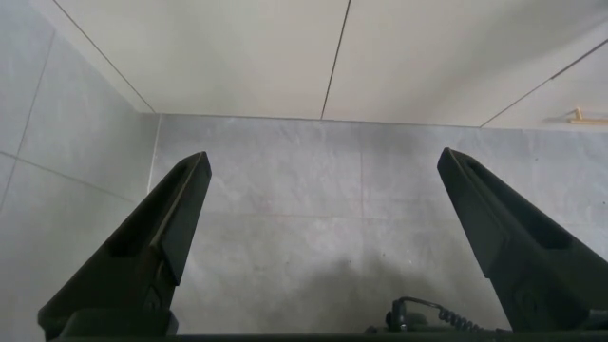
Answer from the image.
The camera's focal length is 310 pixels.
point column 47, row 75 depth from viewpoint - 46.5 centimetres
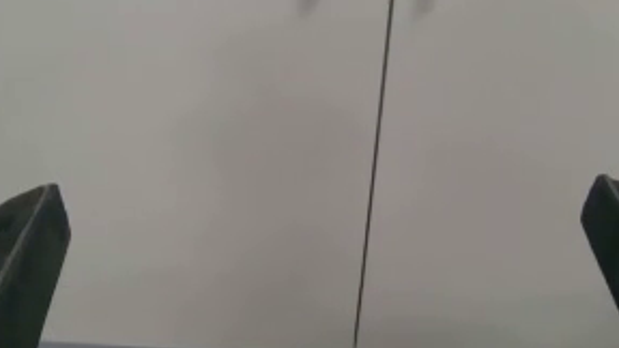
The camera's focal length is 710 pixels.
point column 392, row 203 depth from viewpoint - 62.8 centimetres
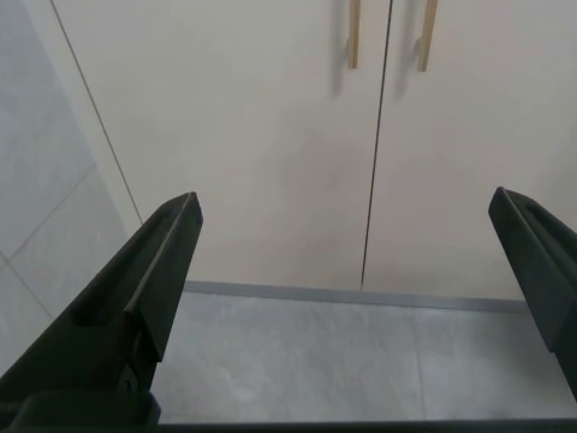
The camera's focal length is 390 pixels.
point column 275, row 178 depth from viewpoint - 61.2 centimetres
